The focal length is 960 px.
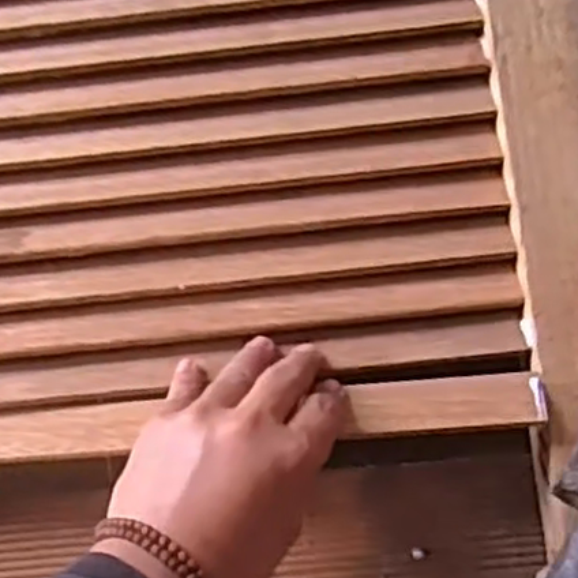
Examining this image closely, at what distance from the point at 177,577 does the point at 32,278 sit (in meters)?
0.203

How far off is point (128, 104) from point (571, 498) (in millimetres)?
304

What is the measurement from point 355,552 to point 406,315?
0.127 m

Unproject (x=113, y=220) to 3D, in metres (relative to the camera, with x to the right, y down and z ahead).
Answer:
(-0.093, -0.036, 0.515)

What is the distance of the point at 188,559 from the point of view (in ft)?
1.245

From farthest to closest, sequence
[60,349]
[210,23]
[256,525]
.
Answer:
[210,23], [60,349], [256,525]

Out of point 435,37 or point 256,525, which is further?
point 435,37

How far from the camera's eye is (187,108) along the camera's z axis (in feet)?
1.742

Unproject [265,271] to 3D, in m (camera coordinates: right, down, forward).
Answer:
(-0.013, -0.008, 0.505)

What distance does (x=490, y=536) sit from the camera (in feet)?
1.633

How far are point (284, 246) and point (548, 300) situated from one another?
136 mm

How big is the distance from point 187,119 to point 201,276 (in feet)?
0.291

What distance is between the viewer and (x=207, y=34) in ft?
1.777

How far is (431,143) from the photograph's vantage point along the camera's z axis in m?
0.531

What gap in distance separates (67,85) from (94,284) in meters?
0.113

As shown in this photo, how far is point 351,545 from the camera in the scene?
1.627 feet

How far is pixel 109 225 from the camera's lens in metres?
0.514

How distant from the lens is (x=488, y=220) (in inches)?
20.52

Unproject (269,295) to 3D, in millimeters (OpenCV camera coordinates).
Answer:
(-11, 4, 506)

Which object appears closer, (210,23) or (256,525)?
(256,525)

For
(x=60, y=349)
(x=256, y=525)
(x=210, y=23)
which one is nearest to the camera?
(x=256, y=525)

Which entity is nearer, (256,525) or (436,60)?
(256,525)

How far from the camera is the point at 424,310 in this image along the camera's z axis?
1.670 ft
